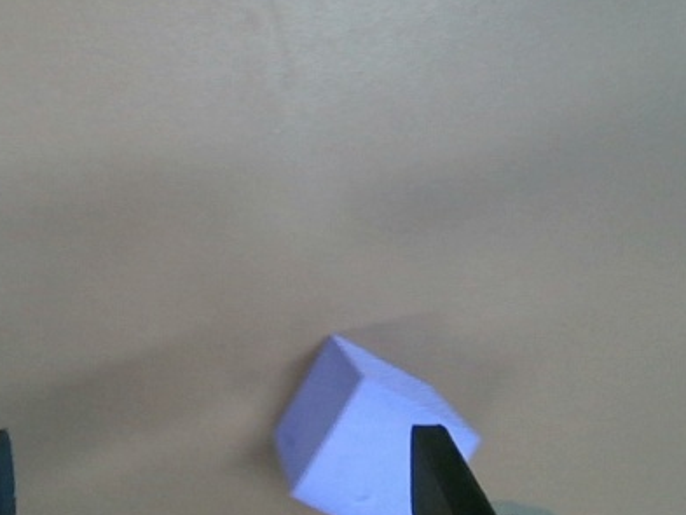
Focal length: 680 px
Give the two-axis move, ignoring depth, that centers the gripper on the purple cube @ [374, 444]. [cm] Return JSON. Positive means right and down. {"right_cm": 6.1, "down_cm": 5.9}
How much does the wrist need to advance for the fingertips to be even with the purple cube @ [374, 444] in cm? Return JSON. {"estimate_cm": 11.2}
